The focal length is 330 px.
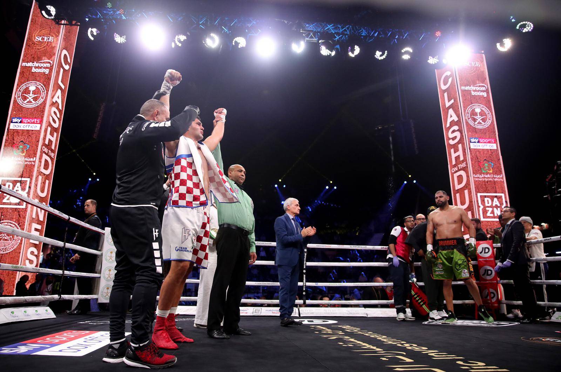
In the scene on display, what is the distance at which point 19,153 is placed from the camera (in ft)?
19.3

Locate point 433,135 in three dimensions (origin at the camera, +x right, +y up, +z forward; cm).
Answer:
(578, 192, 1248)

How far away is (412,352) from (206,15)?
22.8 ft

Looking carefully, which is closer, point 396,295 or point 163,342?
point 163,342

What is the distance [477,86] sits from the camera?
22.9 ft

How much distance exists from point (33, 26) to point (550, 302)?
9.73 metres

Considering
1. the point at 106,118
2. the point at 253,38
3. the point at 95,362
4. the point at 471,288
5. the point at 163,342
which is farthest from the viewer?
the point at 106,118

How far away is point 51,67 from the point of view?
640cm

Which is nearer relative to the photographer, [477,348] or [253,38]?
[477,348]

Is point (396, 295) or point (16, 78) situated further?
point (16, 78)

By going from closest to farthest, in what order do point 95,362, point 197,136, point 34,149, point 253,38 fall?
1. point 95,362
2. point 197,136
3. point 34,149
4. point 253,38

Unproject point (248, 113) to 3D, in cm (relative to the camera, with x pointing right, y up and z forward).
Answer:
(-123, 277, 1268)

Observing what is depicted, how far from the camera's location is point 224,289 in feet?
8.42

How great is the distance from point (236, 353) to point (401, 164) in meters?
14.2

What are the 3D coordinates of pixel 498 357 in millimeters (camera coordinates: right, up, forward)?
(1171, -922, 1775)

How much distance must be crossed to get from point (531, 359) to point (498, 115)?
11181 mm

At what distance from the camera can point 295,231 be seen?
376 centimetres

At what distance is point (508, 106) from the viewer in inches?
409

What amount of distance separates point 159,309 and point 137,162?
0.86 m

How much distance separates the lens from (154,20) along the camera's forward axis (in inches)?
259

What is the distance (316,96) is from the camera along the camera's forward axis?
12281 mm

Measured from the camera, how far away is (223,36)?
22.9 ft

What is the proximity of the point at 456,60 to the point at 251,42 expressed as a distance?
4469 mm
